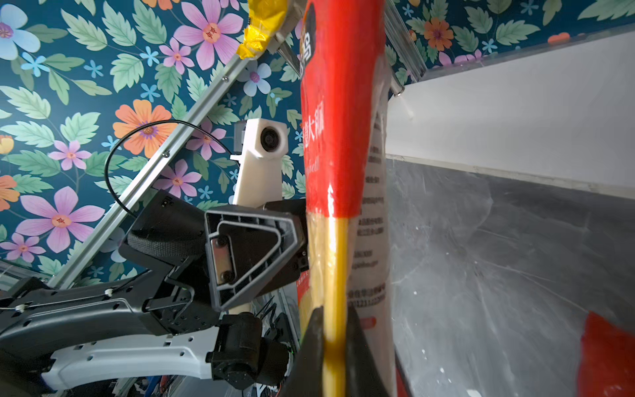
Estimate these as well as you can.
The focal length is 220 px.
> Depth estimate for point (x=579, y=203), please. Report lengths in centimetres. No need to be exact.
26 cm
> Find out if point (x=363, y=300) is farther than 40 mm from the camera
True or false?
True
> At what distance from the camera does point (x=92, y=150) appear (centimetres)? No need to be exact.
47 cm
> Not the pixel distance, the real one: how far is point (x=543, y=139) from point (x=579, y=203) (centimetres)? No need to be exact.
8 cm
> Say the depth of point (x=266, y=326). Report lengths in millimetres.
521 mm
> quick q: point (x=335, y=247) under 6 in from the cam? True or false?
True
